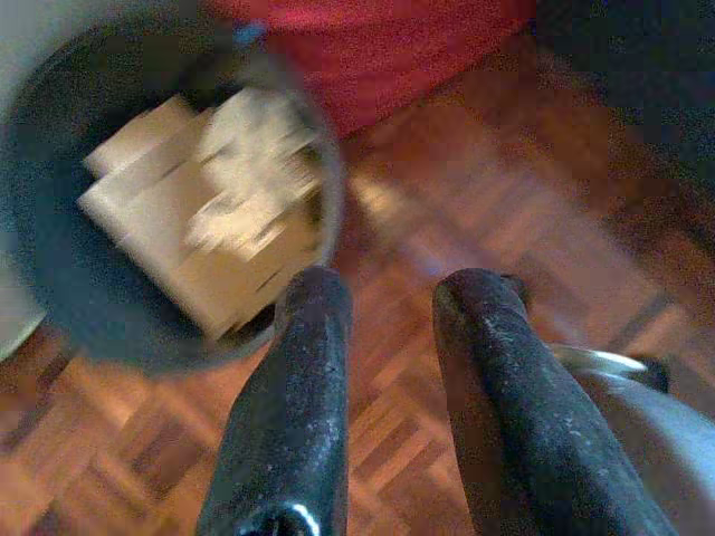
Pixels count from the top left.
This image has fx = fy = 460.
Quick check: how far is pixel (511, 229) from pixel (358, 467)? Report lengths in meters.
Approx. 0.405 meters

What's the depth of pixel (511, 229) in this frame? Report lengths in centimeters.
Approx. 62.3 centimeters

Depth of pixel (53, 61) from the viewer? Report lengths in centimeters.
Approx. 35.9 centimeters

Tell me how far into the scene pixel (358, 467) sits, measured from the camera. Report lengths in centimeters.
Approx. 64.8 centimeters

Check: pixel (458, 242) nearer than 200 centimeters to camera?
Yes

